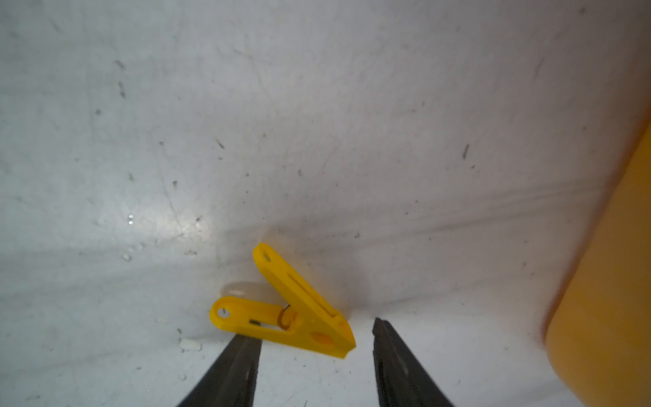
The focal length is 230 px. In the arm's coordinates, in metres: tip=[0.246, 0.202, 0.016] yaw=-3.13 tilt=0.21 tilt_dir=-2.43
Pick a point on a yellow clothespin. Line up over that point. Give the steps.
Yellow clothespin: pixel (281, 310)
Going straight down, the gripper lands at: (319, 333)
Offset right in the picture ≈ -0.015 m
Offset up in the picture ≈ 0.014 m
Picture right, in the arm's axes = (cos(yaw), sin(yaw)) = (cos(-3.13), sin(-3.13)) = (-1.000, -0.012)
Picture up, in the arm's axes = (-sin(yaw), cos(yaw)) = (0.012, -1.000)
Move = offset right × picture right + offset up × picture up = -0.015 × (-1.000, -0.012) + 0.014 × (0.012, -1.000) = (0.015, -0.014) m
New position = tip + move = (0.246, 0.202) + (0.015, -0.014) = (0.261, 0.188) m
Distance to move = √(0.015² + (-0.014)²) = 0.021 m
Lined up already (within 0.02 m)? 0.021 ≥ 0.02, so no
